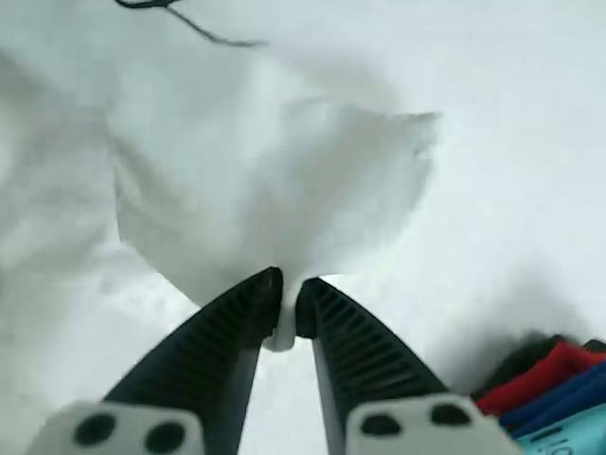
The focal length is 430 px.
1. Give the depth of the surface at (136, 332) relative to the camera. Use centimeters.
23.8 centimeters.
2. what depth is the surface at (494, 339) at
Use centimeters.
27.6 centimeters.
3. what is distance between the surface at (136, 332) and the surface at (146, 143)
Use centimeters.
10.3 centimeters.
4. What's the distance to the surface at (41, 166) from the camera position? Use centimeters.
22.5 centimeters.
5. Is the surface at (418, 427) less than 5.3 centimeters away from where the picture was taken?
No.
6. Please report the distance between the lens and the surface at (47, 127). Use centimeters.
22.5 centimeters.
